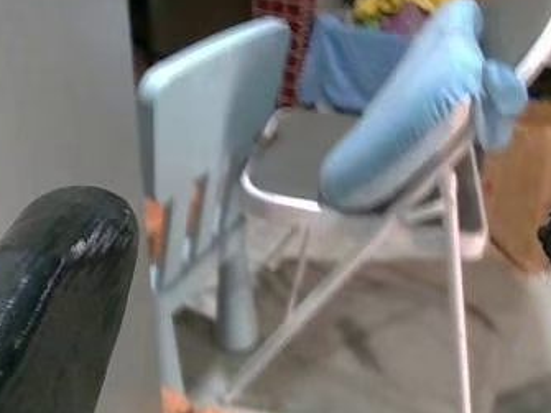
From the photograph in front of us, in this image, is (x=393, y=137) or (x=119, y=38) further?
(x=393, y=137)

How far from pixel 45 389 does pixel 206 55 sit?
30.42 inches

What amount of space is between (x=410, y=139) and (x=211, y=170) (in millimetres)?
284

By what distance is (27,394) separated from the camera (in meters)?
0.07

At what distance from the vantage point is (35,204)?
3.37 inches

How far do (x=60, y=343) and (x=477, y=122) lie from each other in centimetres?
78.9

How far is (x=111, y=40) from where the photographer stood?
54.8 cm

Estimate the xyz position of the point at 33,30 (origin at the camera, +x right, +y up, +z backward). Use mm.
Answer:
(-168, 122, -461)

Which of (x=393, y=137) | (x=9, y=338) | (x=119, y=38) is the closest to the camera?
(x=9, y=338)

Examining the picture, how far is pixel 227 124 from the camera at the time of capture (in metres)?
0.93

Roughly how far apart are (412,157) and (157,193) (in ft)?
1.03

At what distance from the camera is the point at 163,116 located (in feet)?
2.51

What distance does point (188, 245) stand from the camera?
38.16 inches

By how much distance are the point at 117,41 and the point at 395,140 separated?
0.39m

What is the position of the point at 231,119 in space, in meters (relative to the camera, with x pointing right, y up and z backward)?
(-0.061, 0.122, -0.926)

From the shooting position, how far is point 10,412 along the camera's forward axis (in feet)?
0.21

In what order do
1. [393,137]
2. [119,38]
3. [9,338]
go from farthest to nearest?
[393,137]
[119,38]
[9,338]

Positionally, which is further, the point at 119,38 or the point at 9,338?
the point at 119,38

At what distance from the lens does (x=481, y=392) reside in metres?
1.15

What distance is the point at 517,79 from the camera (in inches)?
30.76

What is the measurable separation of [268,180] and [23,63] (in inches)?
21.48

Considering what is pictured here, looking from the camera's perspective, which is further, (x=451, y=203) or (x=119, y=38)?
(x=451, y=203)

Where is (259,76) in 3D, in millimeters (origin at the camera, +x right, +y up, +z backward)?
(-23, 188, -958)
